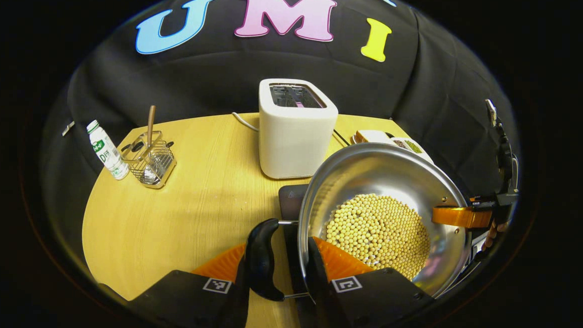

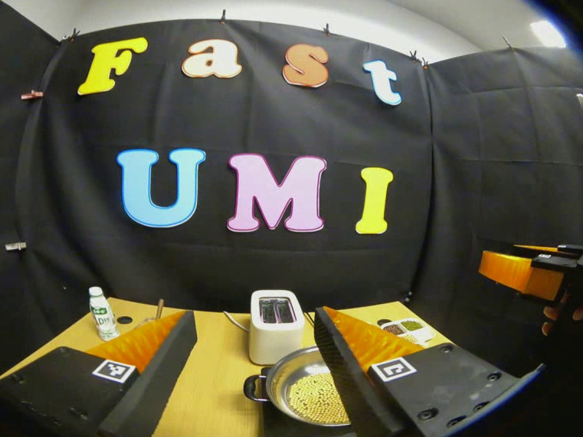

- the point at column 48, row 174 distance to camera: 625 millimeters
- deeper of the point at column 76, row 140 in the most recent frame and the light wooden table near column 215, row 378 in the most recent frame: the point at column 76, row 140 in the most recent frame
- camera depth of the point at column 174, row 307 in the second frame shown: 877 millimeters
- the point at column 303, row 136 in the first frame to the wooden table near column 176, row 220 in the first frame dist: 292 millimeters
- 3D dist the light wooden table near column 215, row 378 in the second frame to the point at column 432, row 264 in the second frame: 1090 millimeters
